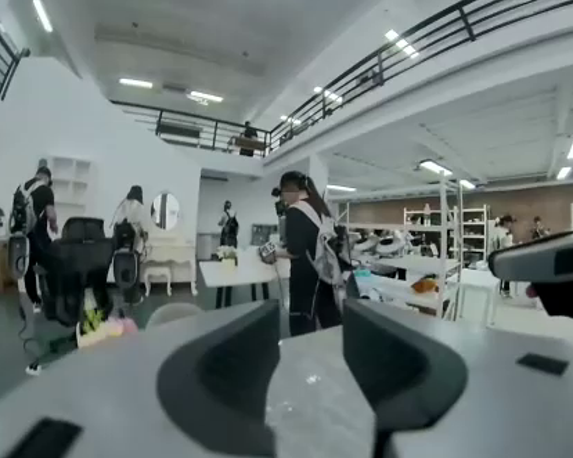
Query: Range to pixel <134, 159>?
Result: 285 centimetres
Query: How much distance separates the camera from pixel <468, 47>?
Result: 102 centimetres
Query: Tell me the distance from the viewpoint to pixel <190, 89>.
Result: 610 centimetres
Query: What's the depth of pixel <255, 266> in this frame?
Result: 174 centimetres
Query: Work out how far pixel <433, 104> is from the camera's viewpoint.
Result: 150 centimetres
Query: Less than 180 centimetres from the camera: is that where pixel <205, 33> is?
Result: No
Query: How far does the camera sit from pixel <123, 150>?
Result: 274 centimetres
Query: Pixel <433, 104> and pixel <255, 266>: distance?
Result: 227 centimetres
